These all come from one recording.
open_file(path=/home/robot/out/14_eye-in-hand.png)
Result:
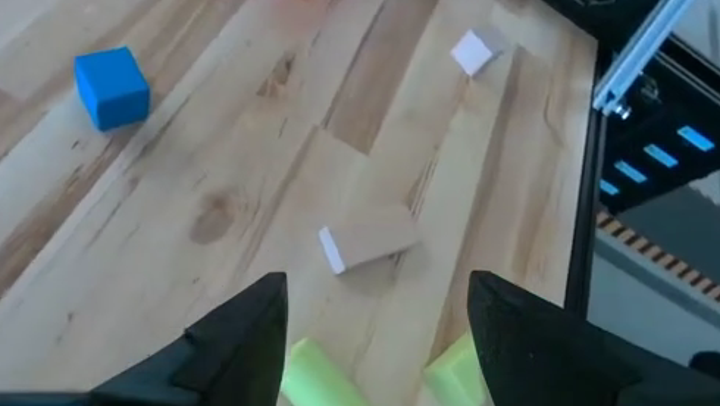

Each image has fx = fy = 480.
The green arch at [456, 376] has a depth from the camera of 26.8 centimeters.
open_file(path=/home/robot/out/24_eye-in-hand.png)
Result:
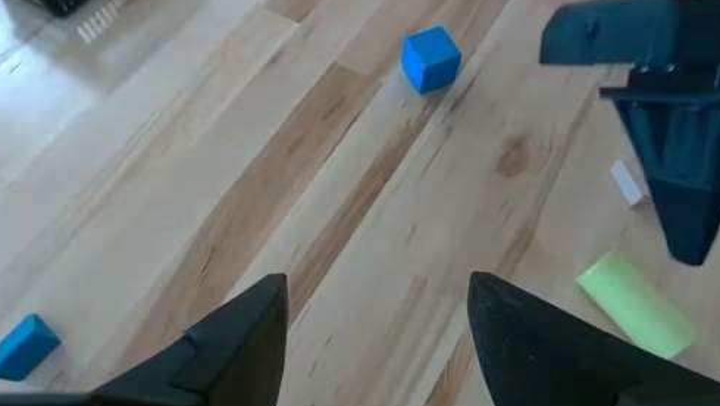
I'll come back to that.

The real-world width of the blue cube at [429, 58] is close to 4.3 centimeters.
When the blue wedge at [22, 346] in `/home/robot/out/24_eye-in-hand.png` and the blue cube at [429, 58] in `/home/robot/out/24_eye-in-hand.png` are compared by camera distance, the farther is the blue cube.
